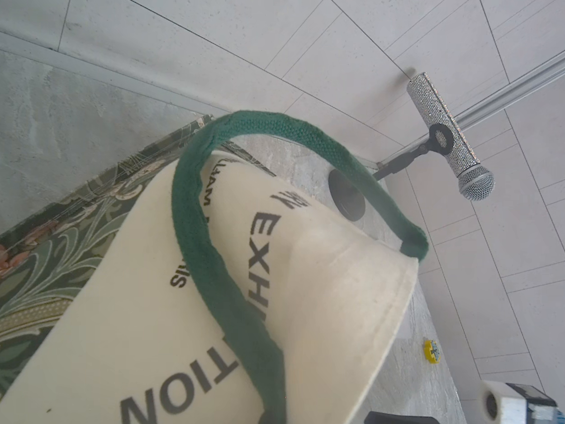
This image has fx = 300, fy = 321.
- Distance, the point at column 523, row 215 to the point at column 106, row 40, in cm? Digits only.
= 84.3
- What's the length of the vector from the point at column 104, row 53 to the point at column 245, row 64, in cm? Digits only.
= 17.2
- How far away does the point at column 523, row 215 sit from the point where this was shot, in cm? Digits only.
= 69.2
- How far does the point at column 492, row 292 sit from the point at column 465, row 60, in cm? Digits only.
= 50.9
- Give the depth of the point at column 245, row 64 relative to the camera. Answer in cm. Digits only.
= 45.0
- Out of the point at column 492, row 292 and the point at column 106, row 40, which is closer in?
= point at column 106, row 40
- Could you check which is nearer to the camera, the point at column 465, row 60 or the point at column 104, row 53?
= point at column 104, row 53
